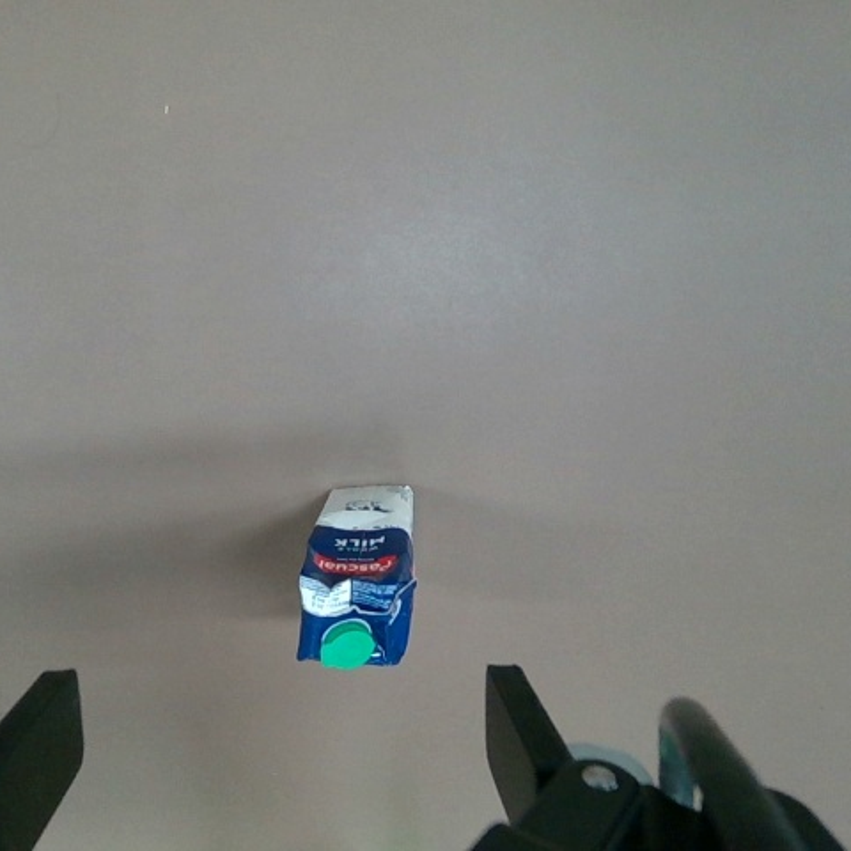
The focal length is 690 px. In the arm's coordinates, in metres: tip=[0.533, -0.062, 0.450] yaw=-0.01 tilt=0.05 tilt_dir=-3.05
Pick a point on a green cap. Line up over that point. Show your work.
Green cap: at (346, 646)
Going straight down, the gripper lands at: (335, 435)
Gap right in the picture: about 0.012 m
Gap up in the picture: about -0.104 m
Picture right, in the arm's axes = (cos(yaw), sin(yaw)) = (cos(-0.01), sin(-0.01)) = (1.000, -0.010)
Picture up, in the arm's axes = (-sin(yaw), cos(yaw)) = (0.010, 1.000)
Move = gap right * picture right + gap up * picture up = 0.012 * (1.000, -0.010) + (-0.104) * (0.010, 1.000) = (0.011, -0.104) m
New position = tip + move = (0.533, -0.062) + (0.011, -0.104) = (0.544, -0.166) m
Distance to move = sqrt(0.011^2 + (-0.104)^2) = 0.105 m
Lined up to begin with (within 0.02 m)? 0.105 >= 0.02, so no
